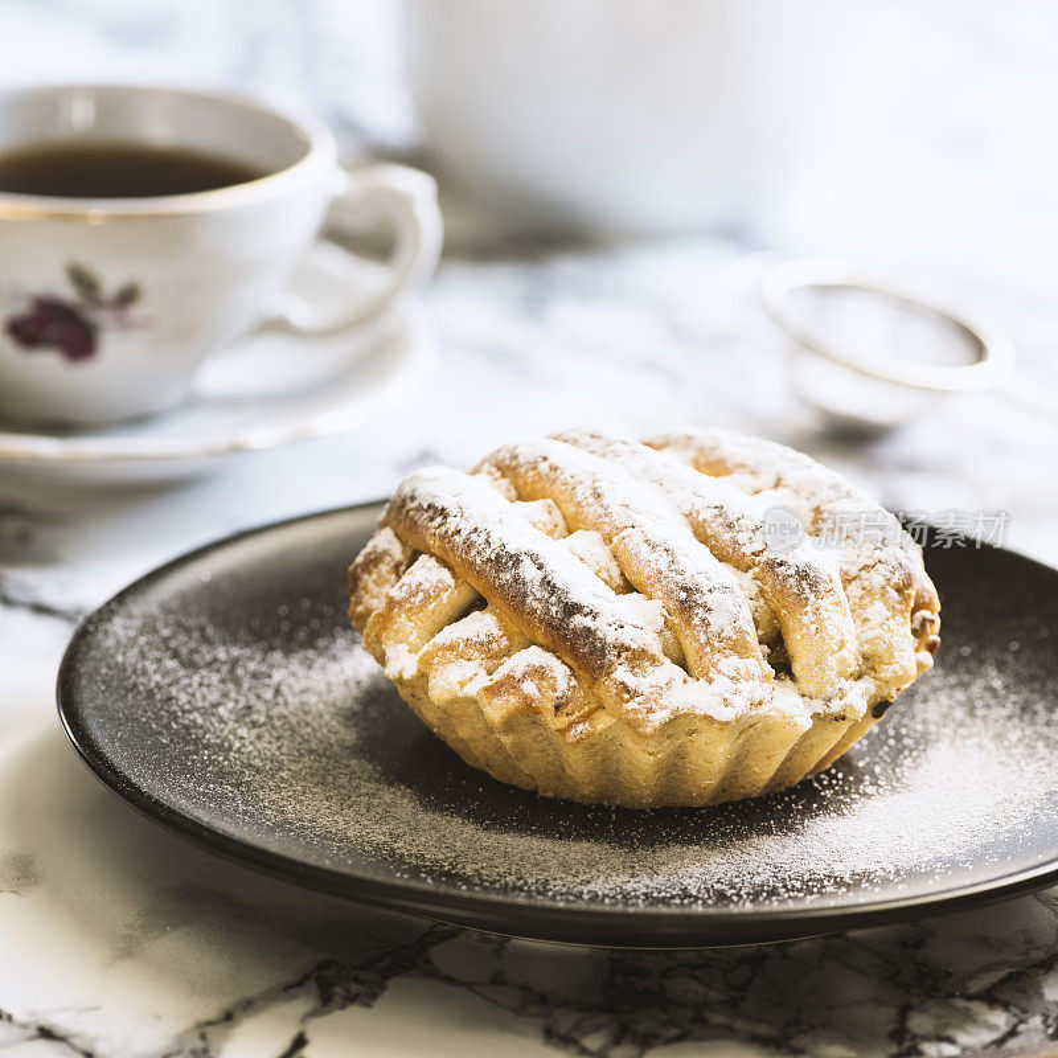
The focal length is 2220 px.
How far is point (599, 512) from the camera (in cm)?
33.0
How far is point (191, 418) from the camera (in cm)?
45.0
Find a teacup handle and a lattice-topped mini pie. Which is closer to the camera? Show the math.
Teacup handle: pixel (409, 240), depth ~ 46.5 cm
Lattice-topped mini pie: pixel (643, 612), depth ~ 31.6 cm
Compare the depths: 31.6 < 46.5
Closer: lattice-topped mini pie
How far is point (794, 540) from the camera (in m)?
0.329
